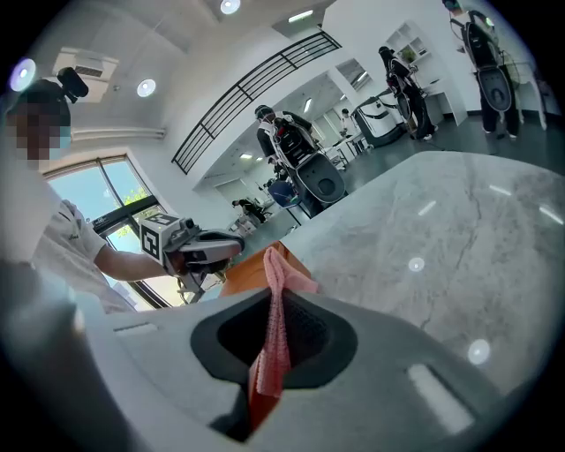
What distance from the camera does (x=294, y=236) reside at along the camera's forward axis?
1.137ft

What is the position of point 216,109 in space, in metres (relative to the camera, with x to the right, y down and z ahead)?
(-1.723, -3.134, 2.838)

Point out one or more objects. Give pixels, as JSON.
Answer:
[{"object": "cloth", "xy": [280, 265]}]

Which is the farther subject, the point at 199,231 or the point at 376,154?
the point at 376,154

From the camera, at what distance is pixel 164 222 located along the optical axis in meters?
0.21

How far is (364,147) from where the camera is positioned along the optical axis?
10.028ft

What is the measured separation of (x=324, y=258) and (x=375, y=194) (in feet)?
0.56

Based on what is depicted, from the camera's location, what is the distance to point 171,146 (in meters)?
3.28

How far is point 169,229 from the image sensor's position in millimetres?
200

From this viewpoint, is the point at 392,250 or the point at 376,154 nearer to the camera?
the point at 392,250

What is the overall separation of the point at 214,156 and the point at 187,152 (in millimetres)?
1029

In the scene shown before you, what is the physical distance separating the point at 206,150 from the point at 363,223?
4425 mm

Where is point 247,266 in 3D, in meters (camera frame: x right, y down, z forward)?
(-0.049, 0.069, 0.201)

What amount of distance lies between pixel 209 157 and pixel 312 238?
4.26 m

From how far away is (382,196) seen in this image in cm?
21.7

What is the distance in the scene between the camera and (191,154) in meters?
3.44

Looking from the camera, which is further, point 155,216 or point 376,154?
point 376,154

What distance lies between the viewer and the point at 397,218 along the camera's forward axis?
158mm
